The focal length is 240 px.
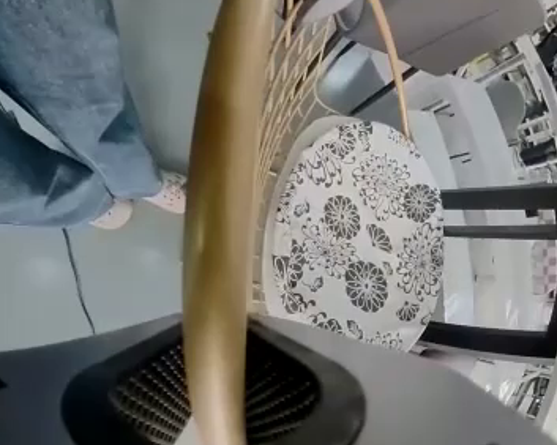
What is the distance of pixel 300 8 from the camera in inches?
5.88

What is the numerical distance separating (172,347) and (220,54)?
0.10m

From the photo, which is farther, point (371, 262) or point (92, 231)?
point (92, 231)

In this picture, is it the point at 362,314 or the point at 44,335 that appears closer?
the point at 362,314

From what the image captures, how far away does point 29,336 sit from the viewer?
50.3 centimetres

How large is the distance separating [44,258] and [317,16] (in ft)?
3.08

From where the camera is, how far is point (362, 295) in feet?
1.31

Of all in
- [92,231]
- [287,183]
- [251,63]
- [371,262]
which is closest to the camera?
[251,63]

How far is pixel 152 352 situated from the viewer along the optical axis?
0.222 feet

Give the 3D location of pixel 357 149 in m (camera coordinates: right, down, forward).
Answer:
(0.141, -0.124, 0.407)

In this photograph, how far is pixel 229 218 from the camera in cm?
6.1

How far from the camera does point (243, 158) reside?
6.1cm

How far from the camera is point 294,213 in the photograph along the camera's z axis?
0.35m

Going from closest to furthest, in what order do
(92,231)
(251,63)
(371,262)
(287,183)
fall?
1. (251,63)
2. (287,183)
3. (371,262)
4. (92,231)

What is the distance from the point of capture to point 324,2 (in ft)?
0.44

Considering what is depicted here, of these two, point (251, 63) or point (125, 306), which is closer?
point (251, 63)

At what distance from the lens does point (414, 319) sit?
0.44 meters

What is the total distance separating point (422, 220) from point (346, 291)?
243 mm

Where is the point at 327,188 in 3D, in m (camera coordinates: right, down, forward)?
(0.079, -0.053, 0.387)

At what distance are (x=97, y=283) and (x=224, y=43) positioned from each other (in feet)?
2.82

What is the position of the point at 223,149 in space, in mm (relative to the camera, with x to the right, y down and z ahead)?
(-14, -19, 58)

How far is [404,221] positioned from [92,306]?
916 millimetres

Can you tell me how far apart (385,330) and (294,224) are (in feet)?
0.83
